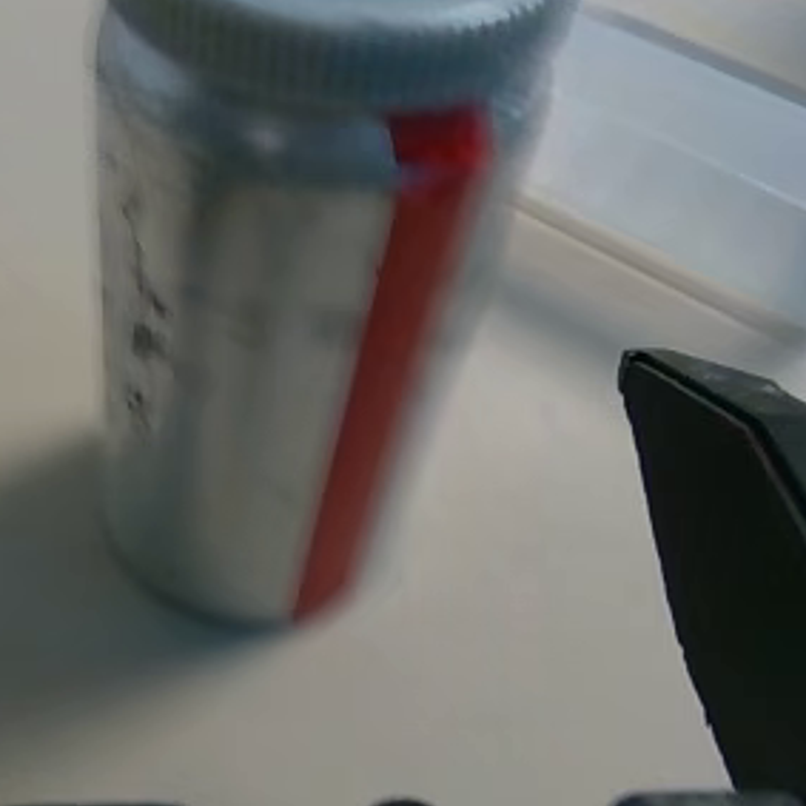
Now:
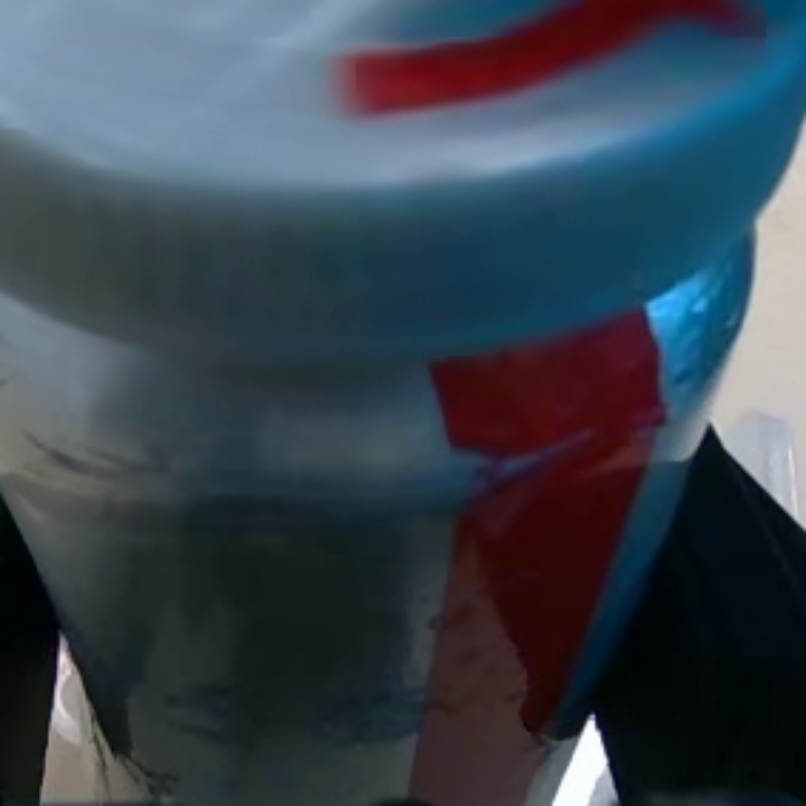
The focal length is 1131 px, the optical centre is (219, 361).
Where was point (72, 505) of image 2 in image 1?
moved
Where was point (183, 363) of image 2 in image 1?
moved
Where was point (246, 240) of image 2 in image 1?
moved
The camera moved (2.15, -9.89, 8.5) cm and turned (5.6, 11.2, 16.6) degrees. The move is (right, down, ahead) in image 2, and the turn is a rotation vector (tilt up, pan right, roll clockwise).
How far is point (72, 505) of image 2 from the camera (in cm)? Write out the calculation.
In image 1: it moved, so can't triangulate
Estimated depth ≈ 7.4 cm
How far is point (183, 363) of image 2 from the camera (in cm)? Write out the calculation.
In image 1: it moved, so can't triangulate
Estimated depth ≈ 6.2 cm
